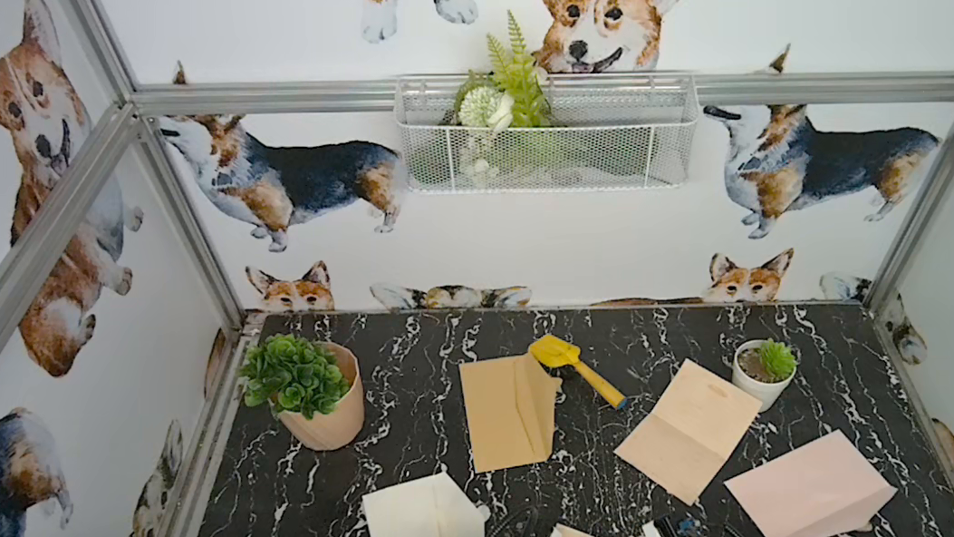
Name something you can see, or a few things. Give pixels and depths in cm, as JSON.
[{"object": "pink envelope", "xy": [826, 488], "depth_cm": 101.2}, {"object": "brown kraft envelope", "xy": [511, 402], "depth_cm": 110.5}, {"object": "green plant in terracotta pot", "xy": [317, 388], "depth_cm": 92.9}, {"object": "fern and white flower", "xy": [498, 100], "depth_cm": 83.6}, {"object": "yellow toy shovel", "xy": [556, 353], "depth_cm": 115.1}, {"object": "small plant in white pot", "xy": [766, 366], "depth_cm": 102.7}]
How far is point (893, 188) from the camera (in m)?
1.10
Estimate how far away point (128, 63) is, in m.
0.91
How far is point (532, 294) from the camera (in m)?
1.27
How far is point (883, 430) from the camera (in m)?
1.07
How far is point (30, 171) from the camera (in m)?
0.76
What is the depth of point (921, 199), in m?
1.10
